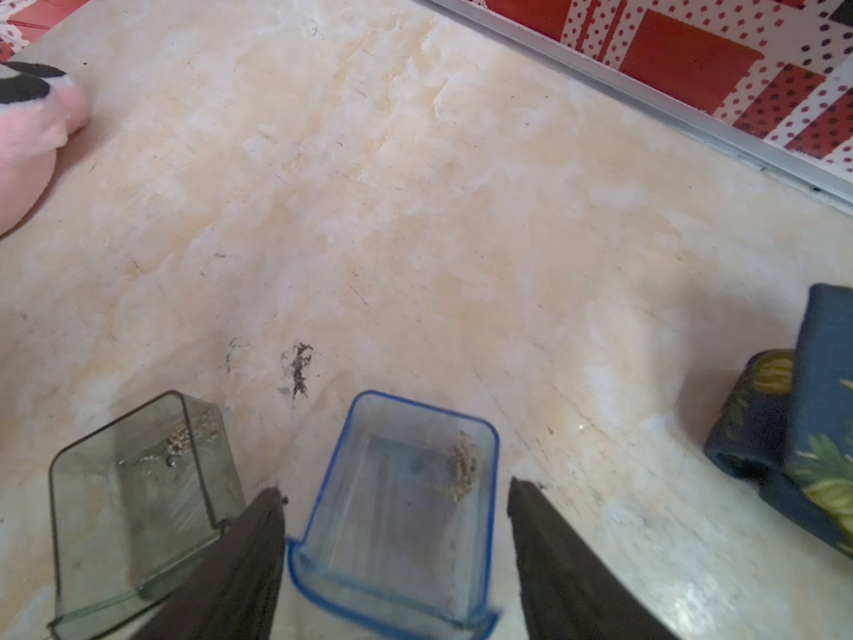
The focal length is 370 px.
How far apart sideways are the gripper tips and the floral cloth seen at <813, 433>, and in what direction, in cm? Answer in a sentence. The side-to-side move that centers the gripper on the floral cloth seen at <813, 433> is 11.7cm to the right.
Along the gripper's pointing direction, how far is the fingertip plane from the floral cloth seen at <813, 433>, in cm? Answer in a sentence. Along where the gripper points, the separation between its tips and the floral cloth seen at <813, 433> is 1.5cm.
